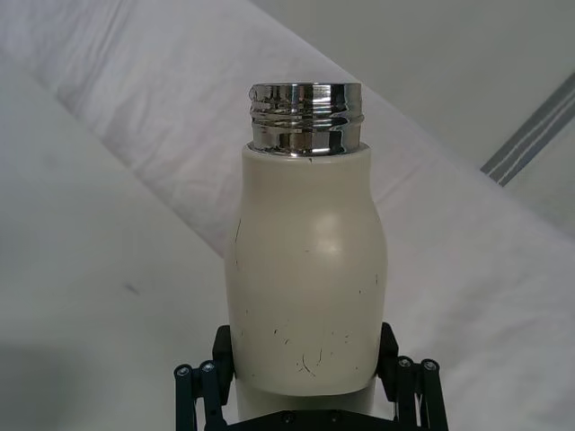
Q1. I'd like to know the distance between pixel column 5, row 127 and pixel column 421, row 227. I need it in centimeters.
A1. 55.0

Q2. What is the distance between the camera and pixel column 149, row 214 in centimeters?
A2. 48.8

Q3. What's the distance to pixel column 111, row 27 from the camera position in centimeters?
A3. 58.8

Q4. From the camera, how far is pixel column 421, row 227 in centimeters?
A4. 46.0

